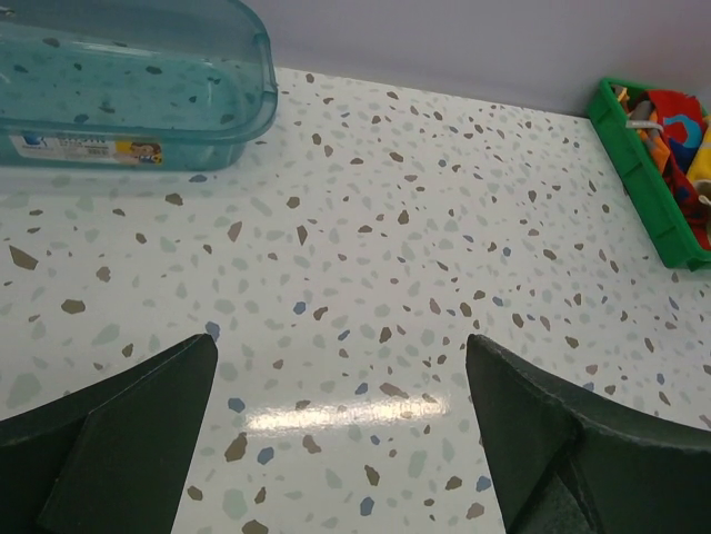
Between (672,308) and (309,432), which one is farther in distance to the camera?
(672,308)

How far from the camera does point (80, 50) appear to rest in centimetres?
52.5

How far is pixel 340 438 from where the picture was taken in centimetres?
40.2

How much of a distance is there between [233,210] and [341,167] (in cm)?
15.6

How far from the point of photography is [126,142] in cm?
41.0

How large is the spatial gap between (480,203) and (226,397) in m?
0.419

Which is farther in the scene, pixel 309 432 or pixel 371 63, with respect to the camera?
pixel 371 63

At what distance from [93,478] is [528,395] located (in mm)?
88

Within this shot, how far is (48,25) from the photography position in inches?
20.60

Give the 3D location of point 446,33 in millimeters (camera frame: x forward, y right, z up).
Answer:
(654, 127, 360)

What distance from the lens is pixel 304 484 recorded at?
0.374m

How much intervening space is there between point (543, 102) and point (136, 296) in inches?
30.03

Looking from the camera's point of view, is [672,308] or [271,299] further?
[672,308]

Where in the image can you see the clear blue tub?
(134, 78)

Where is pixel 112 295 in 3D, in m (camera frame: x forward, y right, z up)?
(0.401, -0.233, -0.023)

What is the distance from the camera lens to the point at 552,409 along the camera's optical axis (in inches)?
3.29

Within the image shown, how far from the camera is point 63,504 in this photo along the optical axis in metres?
0.072

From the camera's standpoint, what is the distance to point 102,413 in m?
0.083
